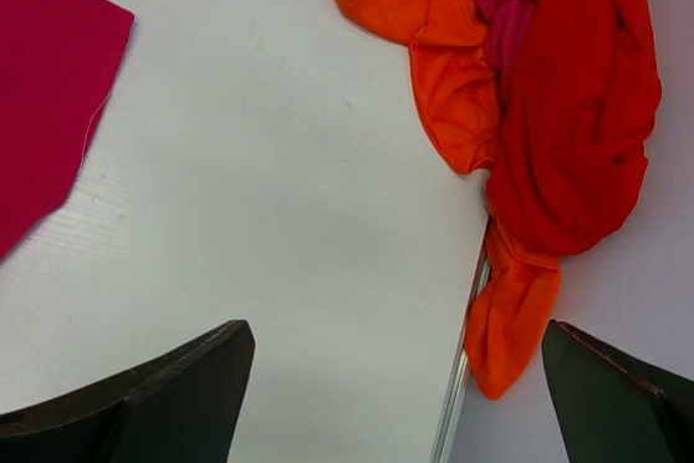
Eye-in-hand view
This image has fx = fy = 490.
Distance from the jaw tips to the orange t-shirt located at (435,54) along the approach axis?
About 14.7 inches along the axis.
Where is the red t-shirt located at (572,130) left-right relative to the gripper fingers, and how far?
6.1 inches to the right, more or less.
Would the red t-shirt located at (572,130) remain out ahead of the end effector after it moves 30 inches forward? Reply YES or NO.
NO.
